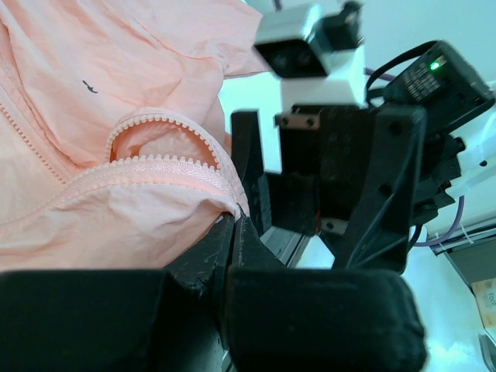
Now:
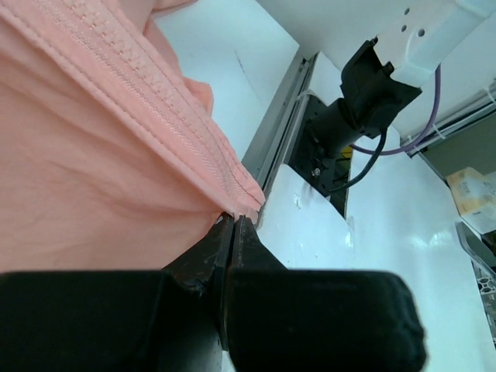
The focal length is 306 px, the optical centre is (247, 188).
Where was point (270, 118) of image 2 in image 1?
hidden
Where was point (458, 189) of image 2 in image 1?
[484, 299]
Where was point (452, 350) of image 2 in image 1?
out of view
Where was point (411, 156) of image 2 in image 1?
[436, 254]
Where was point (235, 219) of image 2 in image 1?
on the gripper
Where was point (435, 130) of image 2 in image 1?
[464, 233]
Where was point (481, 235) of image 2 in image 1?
out of view
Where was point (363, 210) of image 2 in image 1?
hidden
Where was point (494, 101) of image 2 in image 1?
out of view
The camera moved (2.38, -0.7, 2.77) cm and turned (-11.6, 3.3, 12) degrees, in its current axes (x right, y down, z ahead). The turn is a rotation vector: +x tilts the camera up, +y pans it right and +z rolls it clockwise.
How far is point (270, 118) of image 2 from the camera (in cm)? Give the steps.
Same point in image 1: hidden, so can't triangulate
Depth ≈ 42.5 cm
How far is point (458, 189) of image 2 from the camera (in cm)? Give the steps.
Same point in image 1: (484, 299)
Lens distortion: small
Corrected for the turn = (484, 299) rotated by (11.6, -3.3, -12) degrees = (460, 185)
Disparity in y = 185 - 189 = -4 px, too small to triangulate
Depth ≈ 76.3 cm
